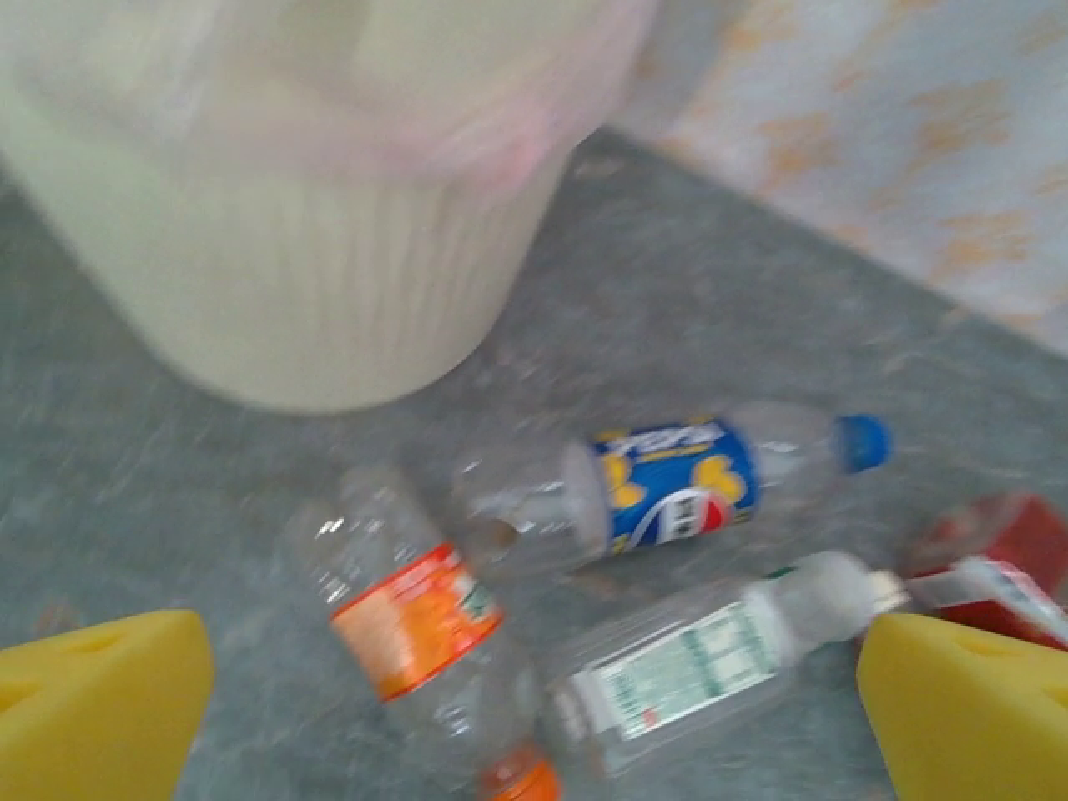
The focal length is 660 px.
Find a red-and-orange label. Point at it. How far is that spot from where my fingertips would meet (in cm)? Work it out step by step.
Where the fingertips would meet: at (534, 645), depth ≈ 9.4 cm
Red-and-orange label: at (413, 624), depth ≈ 25.3 cm
Forward = object depth - fingertip depth = 25.3 - 9.4 = 15.9 cm
Right of the fingertips ≈ -4.5 cm
Down from the fingertips ≈ 5.1 cm
Total distance = √(forward² + right² + down²) = √(15.9² + (-4.5)² + 5.1²) = 17.3 cm
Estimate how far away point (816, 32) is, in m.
0.390
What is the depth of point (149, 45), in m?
0.130
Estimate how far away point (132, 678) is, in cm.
7.8
